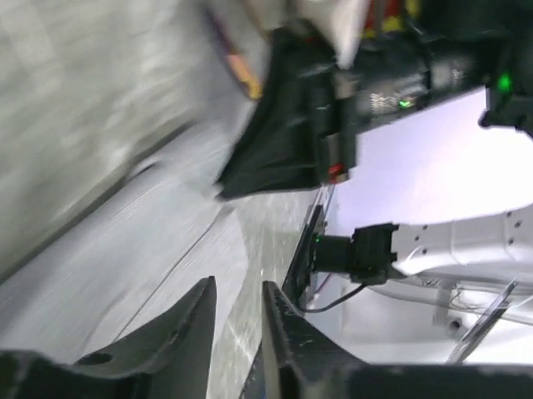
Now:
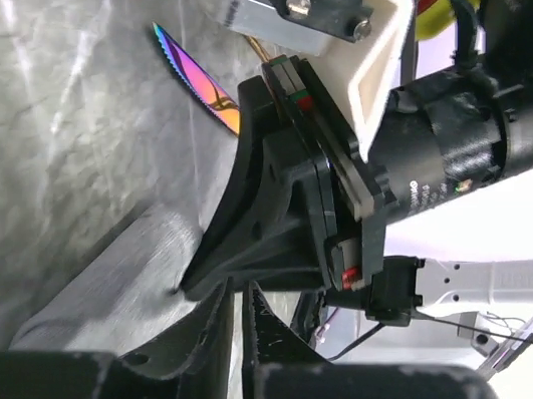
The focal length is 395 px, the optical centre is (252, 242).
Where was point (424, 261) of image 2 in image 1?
[398, 226]
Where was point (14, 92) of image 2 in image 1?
[136, 21]
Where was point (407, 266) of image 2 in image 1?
[384, 230]
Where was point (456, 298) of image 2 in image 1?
[424, 251]
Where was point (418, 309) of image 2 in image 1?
[393, 265]
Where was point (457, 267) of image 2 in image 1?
[425, 227]
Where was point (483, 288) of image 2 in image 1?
[445, 241]
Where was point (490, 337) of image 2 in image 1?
[461, 323]
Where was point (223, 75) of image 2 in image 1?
[241, 50]
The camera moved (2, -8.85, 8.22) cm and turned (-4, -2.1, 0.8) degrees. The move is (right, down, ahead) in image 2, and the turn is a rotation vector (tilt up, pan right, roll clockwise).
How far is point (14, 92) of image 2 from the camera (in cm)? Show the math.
In image 1: (136, 21)
Lens distortion: small
Corrected for the turn = (136, 21) rotated by (4, 2.1, -0.8) degrees = (144, -13)
Disparity in x = 144 - 14 = 130 px
Pixels from centre = 144 - 252 = -108 px
Depth = (focal length × move right - pixels from centre × move ahead) / disparity = (395 × 2 - (-108) × 8.22) / 130 = (790 - (-887.76)) / 130 = 1677.76 / 130 = 12.9 cm
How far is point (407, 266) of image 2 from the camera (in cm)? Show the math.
In image 1: (384, 230)
Lens distortion: small
Corrected for the turn = (384, 230) rotated by (4, 2.1, -0.8) degrees = (401, 200)
Disparity in y = 200 - 266 = -66 px
Pixels from centre = 200 - 242 = -42 px
Depth = (focal length × move down - pixels from centre × move ahead) / disparity = (395 × (-8.85) - (-42) × 8.22) / (-66) = (-3495.75 - (-345.24)) / (-66) = -3150.51 / (-66) = 47.7 cm
